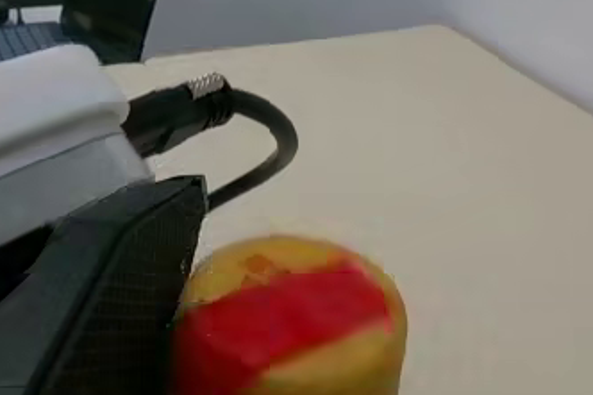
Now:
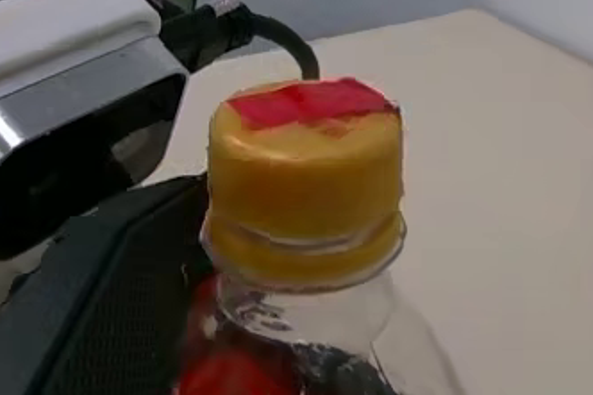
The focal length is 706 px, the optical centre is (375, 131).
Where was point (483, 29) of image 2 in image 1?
[449, 47]
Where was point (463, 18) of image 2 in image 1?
[430, 34]
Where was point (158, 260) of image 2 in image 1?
on the gripper
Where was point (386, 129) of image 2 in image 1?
moved
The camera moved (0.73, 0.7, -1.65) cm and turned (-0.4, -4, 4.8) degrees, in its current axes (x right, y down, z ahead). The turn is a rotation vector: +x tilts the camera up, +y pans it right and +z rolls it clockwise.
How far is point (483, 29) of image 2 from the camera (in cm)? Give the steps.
Same point in image 1: (449, 47)
Lens distortion: small
Without the rotation = (449, 47) rotated by (0.4, 4, -4.8) degrees = (492, 33)
Shift in x = 492 - 483 = 9 px, too small to triangulate
Depth by eye ≈ 82.6 cm
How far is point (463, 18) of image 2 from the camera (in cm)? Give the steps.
Same point in image 1: (430, 34)
Lens distortion: small
Without the rotation = (430, 34) rotated by (0.4, 4, -4.8) degrees = (471, 22)
Shift in x = 471 - 463 = 8 px, too small to triangulate
Depth by eye ≈ 84.5 cm
